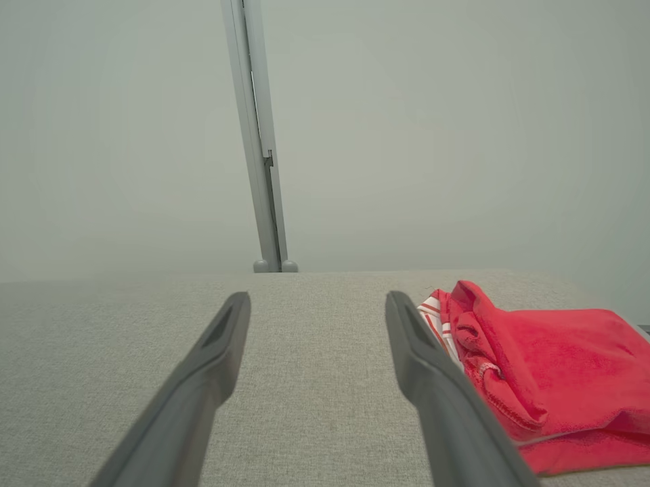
- camera-to-point at (56, 289) distance: 49.6cm
- the point at (225, 413) distance from viewpoint: 25.5cm
- camera-nearest of the point at (490, 168) and the point at (487, 456): the point at (487, 456)
